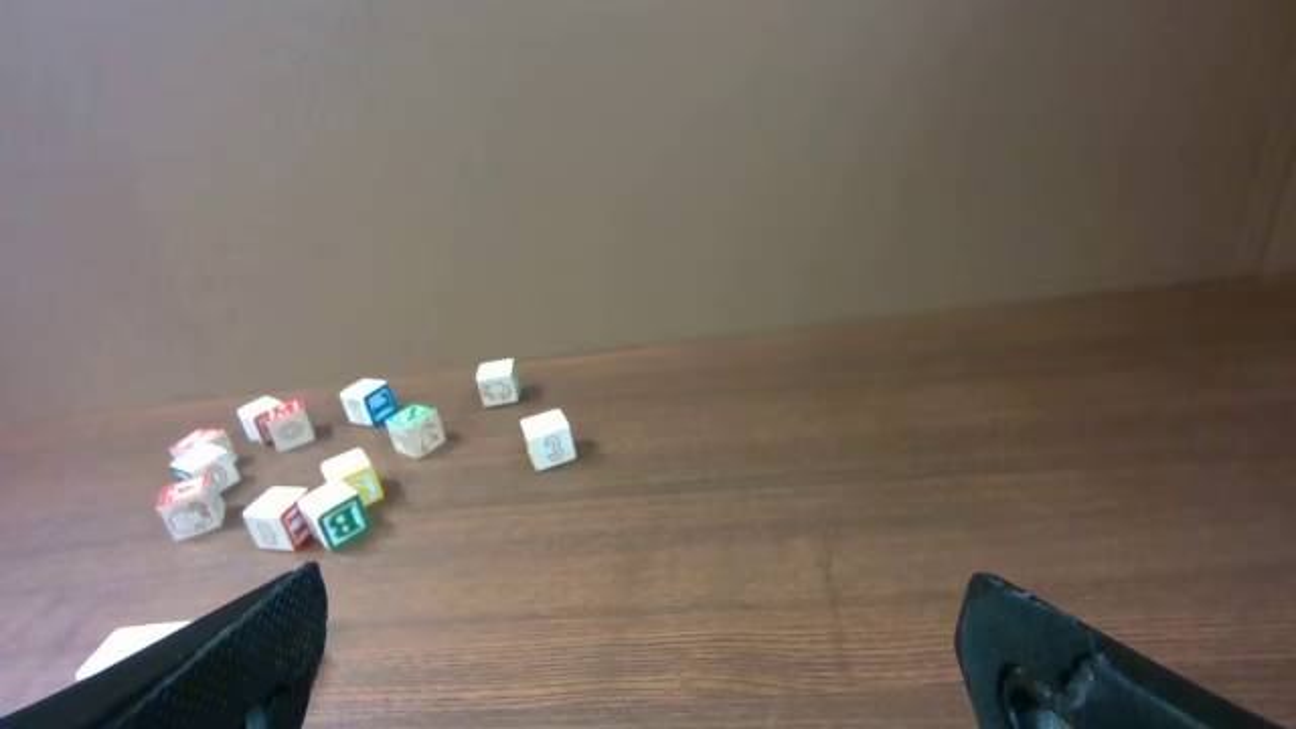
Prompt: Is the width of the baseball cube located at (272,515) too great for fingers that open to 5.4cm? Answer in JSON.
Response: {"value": false}

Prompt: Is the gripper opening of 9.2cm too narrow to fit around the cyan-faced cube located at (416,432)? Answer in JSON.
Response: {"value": false}

